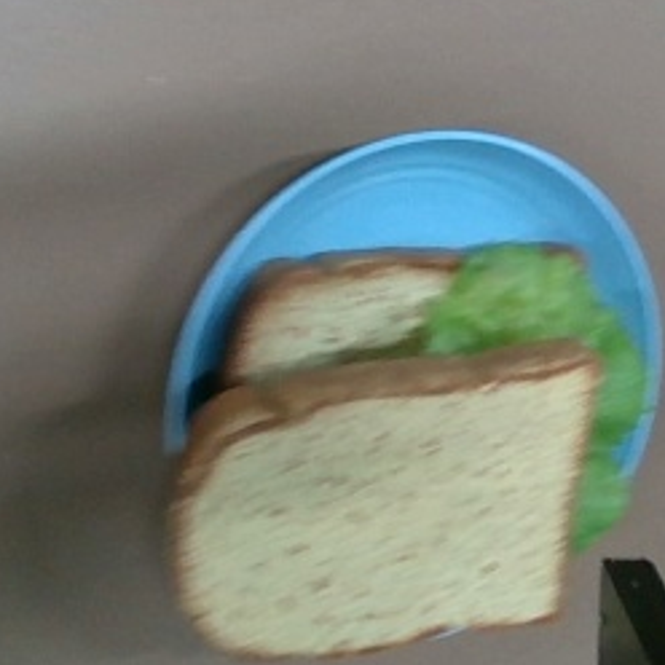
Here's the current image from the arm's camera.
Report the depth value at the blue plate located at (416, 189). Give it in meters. 0.39
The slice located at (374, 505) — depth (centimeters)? 35
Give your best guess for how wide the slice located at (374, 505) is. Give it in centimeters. 14
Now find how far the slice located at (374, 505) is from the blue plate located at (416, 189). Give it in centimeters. 12
